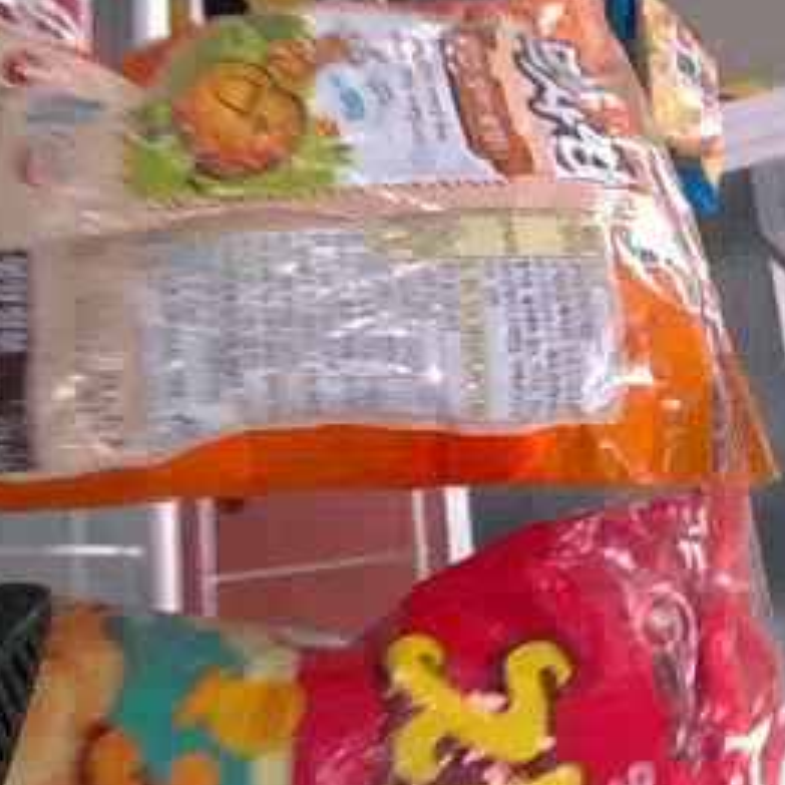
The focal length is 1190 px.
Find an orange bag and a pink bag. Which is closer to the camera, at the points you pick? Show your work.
Orange bag: at (356, 248), depth ~ 29.0 cm
Pink bag: at (452, 765), depth ~ 25.8 cm
Compare the depths: 25.8 < 29.0
Closer to the camera: pink bag
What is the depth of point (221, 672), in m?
0.268
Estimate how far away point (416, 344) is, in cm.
28.7
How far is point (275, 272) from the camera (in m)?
0.284
